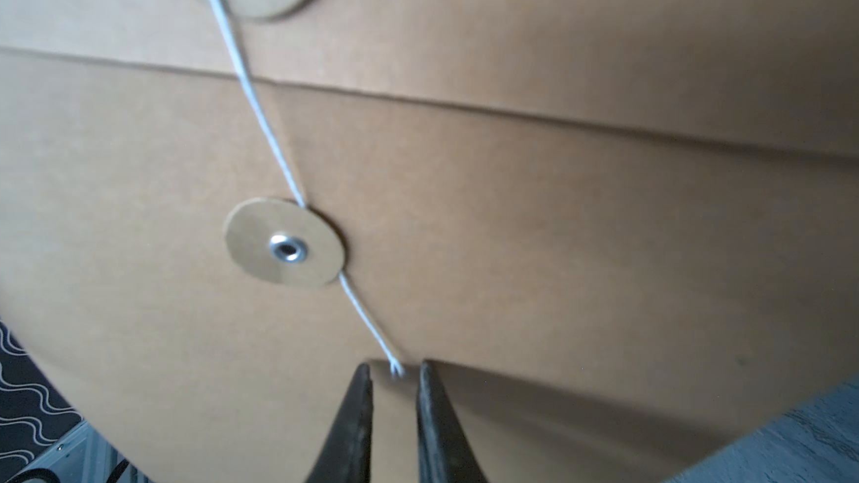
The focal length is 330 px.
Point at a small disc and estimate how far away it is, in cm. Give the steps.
Pixel: (284, 246)
Endpoints: (225, 230), (344, 254)
Span in the image = sqrt((344 - 225)**2 + (254 - 230)**2) = 121 px
Real span ~ 2.9 cm
Distance from the camera = focal length * real span / span in the image = 330 * 2.9 / 121 = 7.9 cm
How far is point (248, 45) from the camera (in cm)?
5.5
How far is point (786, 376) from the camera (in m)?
0.076
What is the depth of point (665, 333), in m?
0.076
